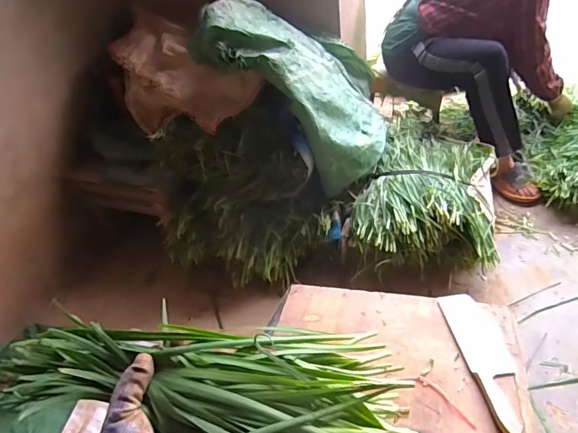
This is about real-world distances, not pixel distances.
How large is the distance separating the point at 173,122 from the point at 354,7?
0.91 m

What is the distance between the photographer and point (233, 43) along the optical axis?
40.17 inches

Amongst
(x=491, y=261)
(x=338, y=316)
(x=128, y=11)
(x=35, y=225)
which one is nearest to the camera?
(x=338, y=316)

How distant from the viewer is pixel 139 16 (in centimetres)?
134.3

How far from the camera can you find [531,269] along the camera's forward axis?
1.19 meters

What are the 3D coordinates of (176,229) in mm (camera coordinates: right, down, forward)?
(-315, 37, 1207)

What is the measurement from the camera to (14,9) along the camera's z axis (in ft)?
3.66

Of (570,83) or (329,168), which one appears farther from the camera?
(570,83)

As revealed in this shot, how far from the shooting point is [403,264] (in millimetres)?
1176

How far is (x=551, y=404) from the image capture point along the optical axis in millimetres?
891

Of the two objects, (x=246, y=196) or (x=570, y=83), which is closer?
(x=246, y=196)

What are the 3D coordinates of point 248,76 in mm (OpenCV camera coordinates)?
(-103, -360, 1114)

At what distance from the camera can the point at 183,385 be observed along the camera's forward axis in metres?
0.40

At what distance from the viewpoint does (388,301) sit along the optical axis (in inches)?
32.94

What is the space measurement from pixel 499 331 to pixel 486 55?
0.97 metres

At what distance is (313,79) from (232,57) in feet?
0.69

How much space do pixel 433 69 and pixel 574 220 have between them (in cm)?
68.9

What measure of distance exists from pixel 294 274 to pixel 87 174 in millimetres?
803

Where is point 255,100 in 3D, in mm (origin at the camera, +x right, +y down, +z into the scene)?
(-86, -301, 1124)

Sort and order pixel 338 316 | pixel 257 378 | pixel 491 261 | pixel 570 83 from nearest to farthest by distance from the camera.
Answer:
pixel 257 378 < pixel 338 316 < pixel 491 261 < pixel 570 83

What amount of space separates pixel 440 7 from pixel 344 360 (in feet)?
4.78

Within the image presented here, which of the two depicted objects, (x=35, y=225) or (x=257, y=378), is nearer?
(x=257, y=378)

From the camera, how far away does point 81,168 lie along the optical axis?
1455 mm
